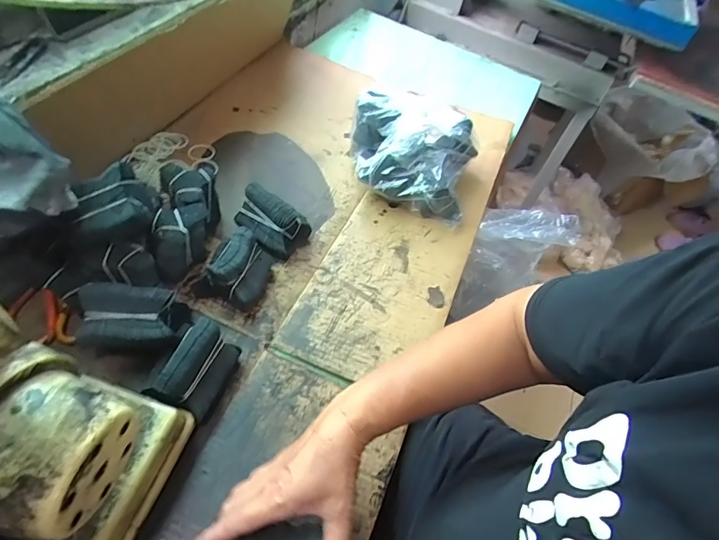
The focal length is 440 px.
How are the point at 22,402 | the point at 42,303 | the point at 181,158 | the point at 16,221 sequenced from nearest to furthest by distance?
1. the point at 22,402
2. the point at 16,221
3. the point at 42,303
4. the point at 181,158

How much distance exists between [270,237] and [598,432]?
47.3cm

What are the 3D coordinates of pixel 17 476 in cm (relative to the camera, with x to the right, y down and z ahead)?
(-20.7, 12.5, 26.5)

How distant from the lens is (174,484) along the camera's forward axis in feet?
1.462

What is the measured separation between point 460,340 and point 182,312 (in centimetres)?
34.1

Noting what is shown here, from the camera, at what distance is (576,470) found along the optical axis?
252 mm

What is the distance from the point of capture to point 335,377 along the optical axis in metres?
0.538

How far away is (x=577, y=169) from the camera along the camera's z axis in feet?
5.888

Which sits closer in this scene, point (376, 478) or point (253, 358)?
point (376, 478)

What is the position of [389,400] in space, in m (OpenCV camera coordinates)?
(0.027, 0.116, 0.391)

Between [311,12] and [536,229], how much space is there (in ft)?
2.690

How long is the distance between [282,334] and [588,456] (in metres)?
0.388

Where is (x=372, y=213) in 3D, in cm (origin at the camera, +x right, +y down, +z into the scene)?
(2.1, -9.1, 71.1)

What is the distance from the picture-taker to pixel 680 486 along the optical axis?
0.205 m

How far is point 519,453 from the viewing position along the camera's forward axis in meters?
0.442

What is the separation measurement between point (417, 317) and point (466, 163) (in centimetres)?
31.5

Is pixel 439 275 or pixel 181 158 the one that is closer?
pixel 439 275

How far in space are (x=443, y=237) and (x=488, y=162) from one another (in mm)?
219

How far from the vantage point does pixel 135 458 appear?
0.401 metres

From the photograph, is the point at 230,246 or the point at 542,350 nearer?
the point at 542,350

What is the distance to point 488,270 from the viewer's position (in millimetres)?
743

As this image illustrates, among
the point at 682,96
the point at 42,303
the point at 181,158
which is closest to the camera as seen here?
the point at 42,303

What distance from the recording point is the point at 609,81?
3.990 feet
